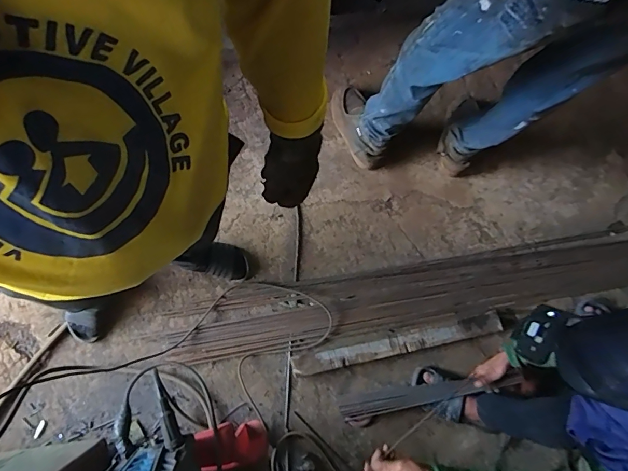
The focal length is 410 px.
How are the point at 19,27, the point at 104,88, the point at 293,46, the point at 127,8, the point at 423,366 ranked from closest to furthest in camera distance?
the point at 19,27 → the point at 127,8 → the point at 104,88 → the point at 293,46 → the point at 423,366

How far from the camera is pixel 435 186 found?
1.439 meters

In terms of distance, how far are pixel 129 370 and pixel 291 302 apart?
0.507 m

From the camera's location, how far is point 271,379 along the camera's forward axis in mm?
1194

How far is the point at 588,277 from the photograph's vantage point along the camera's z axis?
4.639 ft

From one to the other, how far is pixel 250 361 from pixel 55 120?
42.98 inches

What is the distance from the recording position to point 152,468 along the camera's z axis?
2.394 ft

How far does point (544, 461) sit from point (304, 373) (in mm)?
704

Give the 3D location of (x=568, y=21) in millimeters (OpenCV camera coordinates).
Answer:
(397, -340, 722)

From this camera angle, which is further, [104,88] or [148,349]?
[148,349]

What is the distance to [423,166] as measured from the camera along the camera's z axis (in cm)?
144.6

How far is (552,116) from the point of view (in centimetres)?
151.7

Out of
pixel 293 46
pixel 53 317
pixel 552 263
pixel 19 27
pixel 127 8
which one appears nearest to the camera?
pixel 19 27

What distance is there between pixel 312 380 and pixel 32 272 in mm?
1049

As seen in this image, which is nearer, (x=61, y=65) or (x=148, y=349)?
(x=61, y=65)

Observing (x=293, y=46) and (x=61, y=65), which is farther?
(x=293, y=46)

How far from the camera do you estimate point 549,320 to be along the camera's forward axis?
2.561 feet

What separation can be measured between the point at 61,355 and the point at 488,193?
1.424 metres

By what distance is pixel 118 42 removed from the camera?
0.645 ft

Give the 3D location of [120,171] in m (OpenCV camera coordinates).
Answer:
(-0.120, -0.040, 0.242)

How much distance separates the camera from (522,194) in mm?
1468

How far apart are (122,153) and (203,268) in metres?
0.951

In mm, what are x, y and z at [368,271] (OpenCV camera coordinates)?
(164, 112, 1339)
